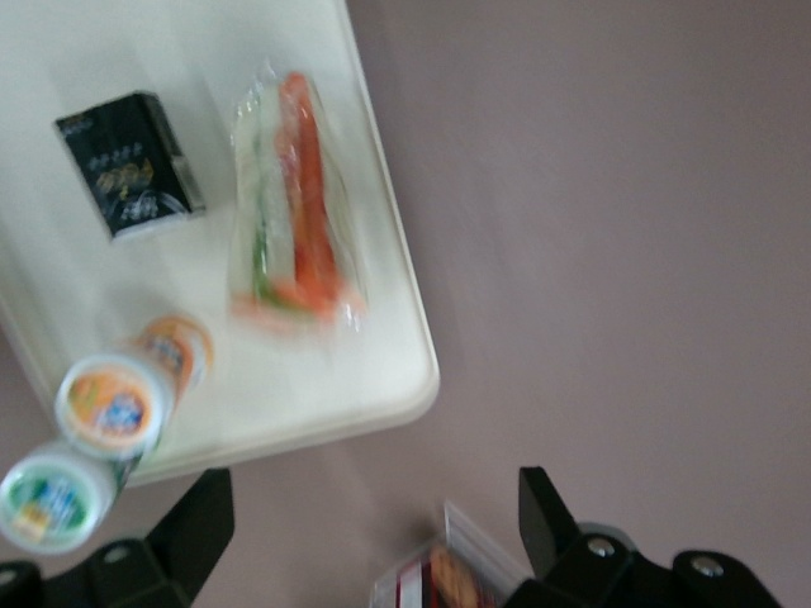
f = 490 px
how far from the small black box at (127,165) are the gripper tips right now
1. 42.5 cm 2. 23.4 cm
2
Compute the depth of the sandwich in camera coordinates.
1. 12.6 cm 2. 18.0 cm 3. 25.8 cm 4. 37.0 cm
3
Robot, how far forward along the approach axis is the tray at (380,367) from your fingertips?
1. 62.8 cm 2. 34.2 cm 3. 18.6 cm
3
sideways and vertical correction to aim the gripper at the sandwich?
1. right by 5.3 cm; down by 9.2 cm 2. right by 5.3 cm; up by 9.2 cm 3. left by 5.3 cm; down by 9.2 cm 4. left by 5.3 cm; up by 9.2 cm
4
